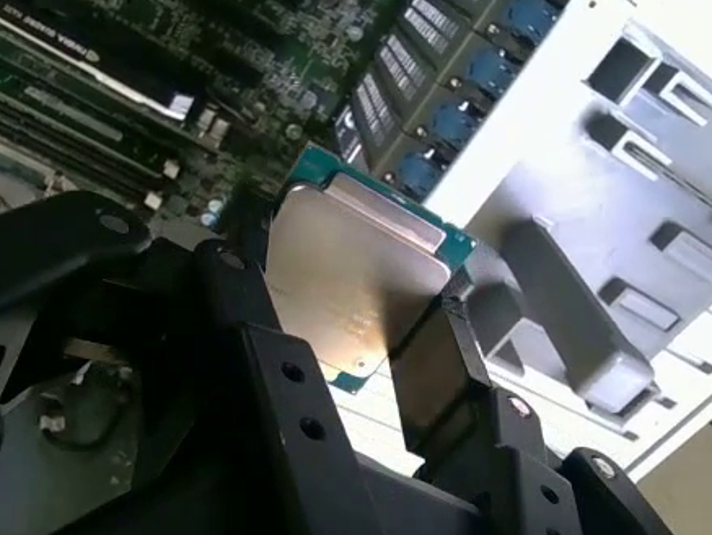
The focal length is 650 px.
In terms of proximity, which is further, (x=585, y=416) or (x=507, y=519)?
(x=585, y=416)

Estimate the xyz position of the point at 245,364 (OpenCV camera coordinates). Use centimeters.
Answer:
(-1.5, 1.3, 8.4)

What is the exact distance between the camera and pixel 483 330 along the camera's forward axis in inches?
16.50

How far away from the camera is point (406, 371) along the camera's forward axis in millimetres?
148

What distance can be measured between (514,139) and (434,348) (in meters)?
0.082

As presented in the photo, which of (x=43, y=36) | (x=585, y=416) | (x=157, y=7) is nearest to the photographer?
(x=43, y=36)

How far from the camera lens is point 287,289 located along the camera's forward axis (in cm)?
14.4

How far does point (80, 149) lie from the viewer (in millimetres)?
333

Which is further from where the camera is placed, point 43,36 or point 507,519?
point 43,36

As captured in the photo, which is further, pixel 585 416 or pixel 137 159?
pixel 585 416

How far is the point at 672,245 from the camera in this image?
1.346ft

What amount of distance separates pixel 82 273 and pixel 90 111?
0.264 metres

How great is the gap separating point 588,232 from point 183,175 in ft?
0.819

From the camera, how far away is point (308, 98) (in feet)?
1.096

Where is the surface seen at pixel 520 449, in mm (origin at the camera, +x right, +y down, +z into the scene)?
(27, 30, 106)

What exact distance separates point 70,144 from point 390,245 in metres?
0.254

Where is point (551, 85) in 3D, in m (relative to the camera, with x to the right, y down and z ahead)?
(0.056, -0.052, 0.189)

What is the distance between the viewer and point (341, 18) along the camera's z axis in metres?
0.316

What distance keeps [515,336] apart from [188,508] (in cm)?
40.1

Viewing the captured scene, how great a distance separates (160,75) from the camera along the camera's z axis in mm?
261

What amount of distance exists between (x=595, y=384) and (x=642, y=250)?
16.6 cm

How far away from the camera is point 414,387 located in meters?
0.142

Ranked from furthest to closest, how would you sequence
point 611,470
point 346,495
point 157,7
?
point 157,7
point 611,470
point 346,495
